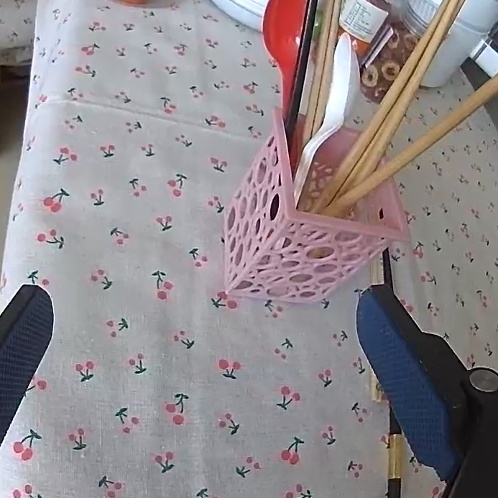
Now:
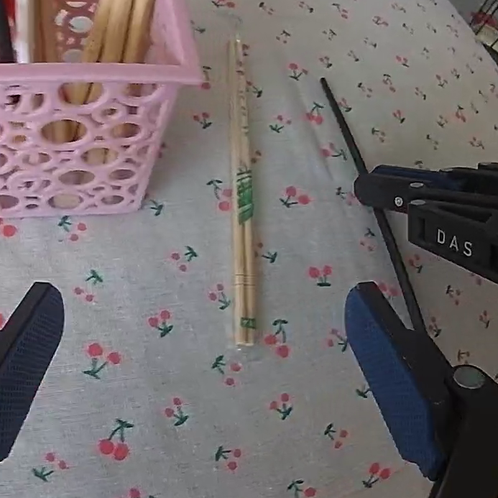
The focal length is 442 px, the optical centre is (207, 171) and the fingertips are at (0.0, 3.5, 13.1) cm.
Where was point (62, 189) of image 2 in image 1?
[285, 283]
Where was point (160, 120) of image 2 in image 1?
[371, 255]
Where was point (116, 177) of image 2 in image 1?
[323, 281]
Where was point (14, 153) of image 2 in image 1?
[281, 259]
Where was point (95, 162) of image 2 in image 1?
[320, 271]
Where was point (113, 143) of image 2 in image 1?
[339, 263]
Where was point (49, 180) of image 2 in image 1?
[283, 277]
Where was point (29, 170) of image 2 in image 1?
[279, 269]
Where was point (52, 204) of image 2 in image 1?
[268, 291]
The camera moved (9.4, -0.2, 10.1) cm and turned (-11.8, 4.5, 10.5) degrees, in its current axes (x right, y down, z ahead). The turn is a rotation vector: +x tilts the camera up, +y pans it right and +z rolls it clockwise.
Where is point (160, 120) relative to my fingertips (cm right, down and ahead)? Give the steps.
Match in image 1: (371, 255)
Lens distortion: too large to triangulate
Depth by eye ≈ 14.4 cm
Right of the camera = (x − centre x) × depth ÷ focal length = (160 − 207) × 14.4 ÷ 442 = -1.5 cm
Down from the camera = (y − centre y) × depth ÷ focal length = (120 − 171) × 14.4 ÷ 442 = -1.7 cm
From the fingertips = (right, down, depth) − fingertips = (-1.5, -1.7, 14.4) − (0.0, 3.5, 13.1) = (-1.5, -5.2, 1.3) cm
Between the fingers? no
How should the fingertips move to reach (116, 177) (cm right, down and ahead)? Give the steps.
Match in image 1: (323, 281)
Lens distortion: small
Corrected for the turn = (323, 281) rotated by (11.8, -4.5, -10.5) degrees = (293, 168)
Shift in x = 293 − 116 = 177 px
Pixels from centre = 293 − 207 = 86 px
Depth = (focal length × move right − pixels from centre × move ahead) ÷ shift = (442 × 9.4 − 86 × 10.1) ÷ 177 = (4154.8 − 868.6) ÷ 177 = 3286.2 ÷ 177 = 18.6 cm
Right of the camera = (x − centre x) × depth ÷ focal length = (116 − 207) × 18.6 ÷ 442 = -3.8 cm
Down from the camera = (y − centre y) × depth ÷ focal length = (177 − 171) × 18.6 ÷ 442 = 0.3 cm
From the fingertips = (right, down, depth) − fingertips = (-3.8, 0.3, 18.6) − (0.0, 3.5, 13.1) = (-3.8, -3.2, 5.5) cm
Between the fingers? no
